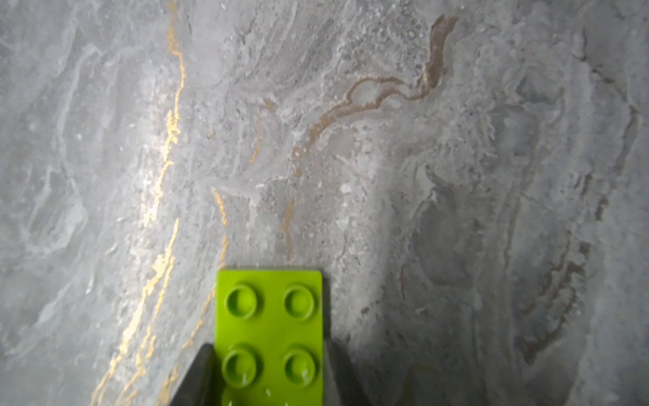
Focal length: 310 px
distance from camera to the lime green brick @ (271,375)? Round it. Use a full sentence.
Along the camera's viewing axis, the lime green brick @ (271,375) is 9 cm out.
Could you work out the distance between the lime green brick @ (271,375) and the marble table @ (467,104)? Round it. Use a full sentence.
The estimated distance from the marble table @ (467,104) to the lime green brick @ (271,375) is 10 cm.
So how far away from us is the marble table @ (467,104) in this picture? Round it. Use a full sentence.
Relative to the camera, the marble table @ (467,104) sits at a depth of 11 cm.
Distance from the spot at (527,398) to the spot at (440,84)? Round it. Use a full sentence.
The real-world distance between the spot at (440,84) and the spot at (527,398) is approximately 10 cm.
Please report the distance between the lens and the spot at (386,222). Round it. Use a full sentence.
Along the camera's viewing axis, the spot at (386,222) is 11 cm out.
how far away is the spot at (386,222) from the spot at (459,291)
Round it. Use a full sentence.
Measured in 3D, the distance from the spot at (459,291) to the spot at (386,222) is 3 cm.
